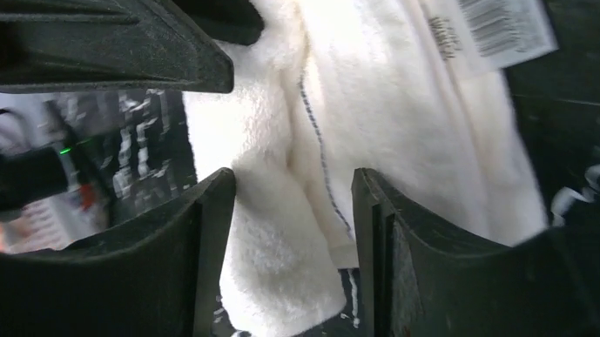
Q: fingertips—the tag at [488, 8] distance? Report lengths in inches. No need to be exact.
A: About 4 in
Q: I need to center on the towel at [347, 101]. Shift left or right?
A: Right
Q: Checking: how far is the towel at [347, 101] from my camera right now? Report lengths in inches. No need to be exact.
A: About 6 in
